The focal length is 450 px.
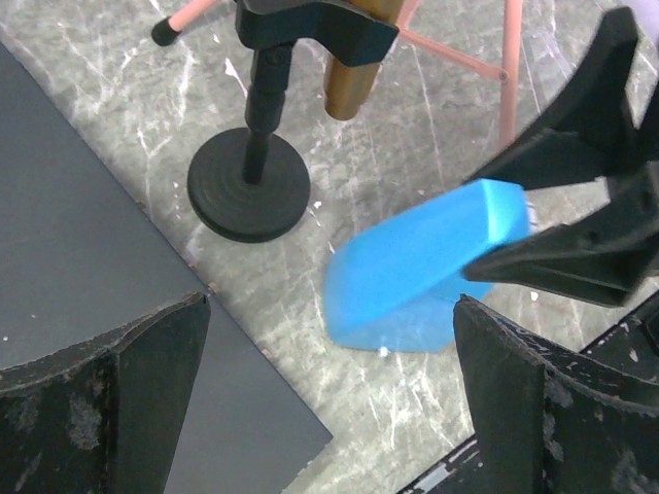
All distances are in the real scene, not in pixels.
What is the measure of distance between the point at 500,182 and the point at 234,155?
0.804ft

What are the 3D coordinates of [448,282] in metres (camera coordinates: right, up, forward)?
(0.068, -0.020, 0.252)

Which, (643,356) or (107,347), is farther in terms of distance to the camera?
(643,356)

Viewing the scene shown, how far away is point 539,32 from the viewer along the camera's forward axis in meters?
0.578

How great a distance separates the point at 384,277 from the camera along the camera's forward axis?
0.931ft

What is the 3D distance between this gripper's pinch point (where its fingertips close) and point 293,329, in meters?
0.244

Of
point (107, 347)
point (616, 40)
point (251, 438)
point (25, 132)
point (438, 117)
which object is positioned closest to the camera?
point (107, 347)

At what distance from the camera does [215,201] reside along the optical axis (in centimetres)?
38.6

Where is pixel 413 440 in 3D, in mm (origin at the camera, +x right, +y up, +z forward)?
(73, -169, 382)

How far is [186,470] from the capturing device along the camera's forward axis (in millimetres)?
298

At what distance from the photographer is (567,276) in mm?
214

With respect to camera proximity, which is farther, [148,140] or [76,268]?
[148,140]

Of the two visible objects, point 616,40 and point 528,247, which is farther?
point 528,247

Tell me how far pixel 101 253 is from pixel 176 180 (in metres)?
0.102

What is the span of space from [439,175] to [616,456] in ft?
1.421

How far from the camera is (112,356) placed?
0.299 feet

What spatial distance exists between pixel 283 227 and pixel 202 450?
18.9 centimetres

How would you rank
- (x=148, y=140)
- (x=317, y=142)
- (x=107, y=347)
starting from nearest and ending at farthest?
(x=107, y=347) < (x=148, y=140) < (x=317, y=142)

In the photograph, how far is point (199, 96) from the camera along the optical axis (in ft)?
1.411

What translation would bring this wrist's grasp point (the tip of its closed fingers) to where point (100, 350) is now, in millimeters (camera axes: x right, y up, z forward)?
(-48, -3, -55)

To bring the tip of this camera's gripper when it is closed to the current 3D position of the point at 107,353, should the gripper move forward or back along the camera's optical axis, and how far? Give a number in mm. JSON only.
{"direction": "back", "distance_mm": 57}

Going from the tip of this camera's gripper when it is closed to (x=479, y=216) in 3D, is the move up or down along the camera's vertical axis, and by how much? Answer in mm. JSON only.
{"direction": "up", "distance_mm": 34}

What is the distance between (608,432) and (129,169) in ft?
1.333

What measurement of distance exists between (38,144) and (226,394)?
23.2cm

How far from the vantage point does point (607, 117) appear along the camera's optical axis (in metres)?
0.206

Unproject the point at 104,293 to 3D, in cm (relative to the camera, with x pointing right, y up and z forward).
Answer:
(-15.8, -3.3, 31.8)

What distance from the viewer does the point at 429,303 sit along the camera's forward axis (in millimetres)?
278
